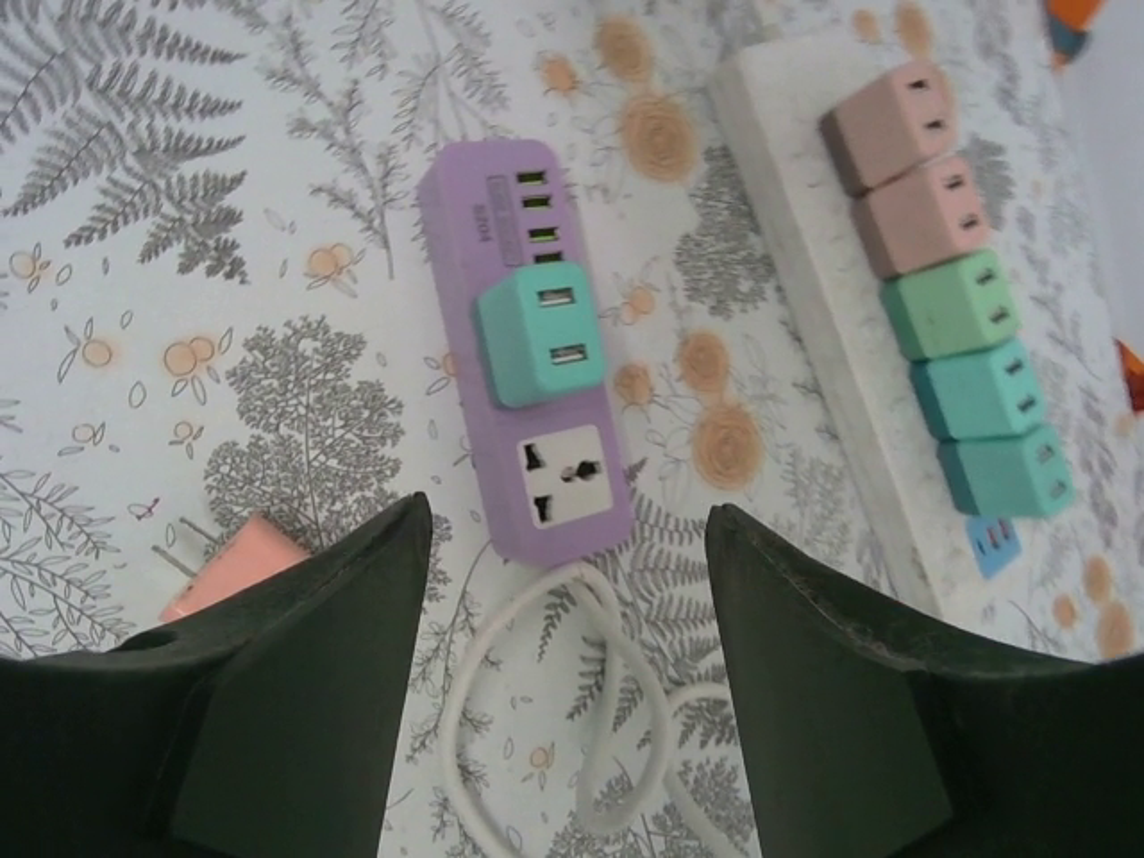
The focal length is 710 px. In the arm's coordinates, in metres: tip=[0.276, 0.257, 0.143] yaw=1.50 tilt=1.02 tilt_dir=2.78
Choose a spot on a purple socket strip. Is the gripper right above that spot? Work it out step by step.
Purple socket strip: at (569, 485)
Spot straight below the gripper: (424, 503)
Offset right in the picture ≈ 0.048 m
Offset up in the picture ≈ 0.007 m
Picture right, in the arm's axes = (cos(yaw), sin(yaw)) = (cos(1.50), sin(1.50)) = (0.071, 0.997)
Picture up, in the arm's axes = (-sin(yaw), cos(yaw)) = (-0.997, 0.071)
Move = offset right × picture right + offset up × picture up = 0.048 × (0.071, 0.997) + 0.007 × (-0.997, 0.071) = (-0.004, 0.048) m
Target = tip + move = (0.276, 0.257) + (-0.004, 0.048) = (0.272, 0.305) m
Distance to move = √((-0.004)² + 0.048²) = 0.048 m
Lined up (within 0.02 m)? 0.048 ≥ 0.02, so no
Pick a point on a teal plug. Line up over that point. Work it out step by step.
Teal plug: at (546, 333)
Spot straight below the gripper: (424, 503)
Offset right in the picture ≈ 0.018 m
Offset up in the picture ≈ 0.052 m
Picture right, in the arm's axes = (cos(yaw), sin(yaw)) = (cos(1.50), sin(1.50)) = (0.071, 0.997)
Picture up, in the arm's axes = (-sin(yaw), cos(yaw)) = (-0.997, 0.071)
Move = offset right × picture right + offset up × picture up = 0.018 × (0.071, 0.997) + 0.052 × (-0.997, 0.071) = (-0.051, 0.022) m
Target = tip + move = (0.276, 0.257) + (-0.051, 0.022) = (0.225, 0.279) m
Distance to move = √((-0.051)² + 0.022²) = 0.056 m
Lined up to begin with (within 0.02 m)? 0.056 ≥ 0.02, so no
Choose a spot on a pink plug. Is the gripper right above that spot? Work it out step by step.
Pink plug: at (235, 563)
Spot straight below the gripper: (424, 503)
Offset right in the picture ≈ -0.066 m
Offset up in the picture ≈ -0.019 m
Picture right, in the arm's axes = (cos(yaw), sin(yaw)) = (cos(1.50), sin(1.50)) = (0.071, 0.997)
Picture up, in the arm's axes = (-sin(yaw), cos(yaw)) = (-0.997, 0.071)
Move = offset right × picture right + offset up × picture up = -0.066 × (0.071, 0.997) + (-0.019) × (-0.997, 0.071) = (0.014, -0.067) m
Target = tip + move = (0.276, 0.257) + (0.014, -0.067) = (0.290, 0.190) m
Distance to move = √(0.014² + (-0.067)²) = 0.068 m
Lined up (within 0.02 m)? 0.068 ≥ 0.02, so no
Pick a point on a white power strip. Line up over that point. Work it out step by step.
White power strip: at (760, 99)
Spot straight below the gripper: (424, 503)
Offset right in the picture ≈ 0.139 m
Offset up in the picture ≈ 0.181 m
Picture right, in the arm's axes = (cos(yaw), sin(yaw)) = (cos(1.50), sin(1.50)) = (0.071, 0.997)
Picture up, in the arm's axes = (-sin(yaw), cos(yaw)) = (-0.997, 0.071)
Move = offset right × picture right + offset up × picture up = 0.139 × (0.071, 0.997) + 0.181 × (-0.997, 0.071) = (-0.171, 0.151) m
Target = tip + move = (0.276, 0.257) + (-0.171, 0.151) = (0.105, 0.408) m
Distance to move = √((-0.171)² + 0.151²) = 0.228 m
Lined up to begin with (within 0.02 m)? 0.228 ≥ 0.02, so no
